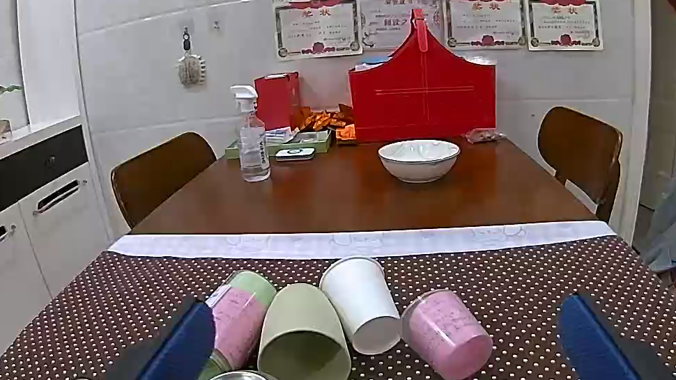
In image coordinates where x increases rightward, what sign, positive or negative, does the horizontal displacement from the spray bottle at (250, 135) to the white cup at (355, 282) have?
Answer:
positive
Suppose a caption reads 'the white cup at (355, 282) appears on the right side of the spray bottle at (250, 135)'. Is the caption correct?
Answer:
yes
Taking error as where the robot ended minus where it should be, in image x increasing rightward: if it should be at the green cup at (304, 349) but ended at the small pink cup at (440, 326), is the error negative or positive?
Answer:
positive
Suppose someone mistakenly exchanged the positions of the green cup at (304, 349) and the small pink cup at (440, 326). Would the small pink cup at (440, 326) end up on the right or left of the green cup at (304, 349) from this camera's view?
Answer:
left
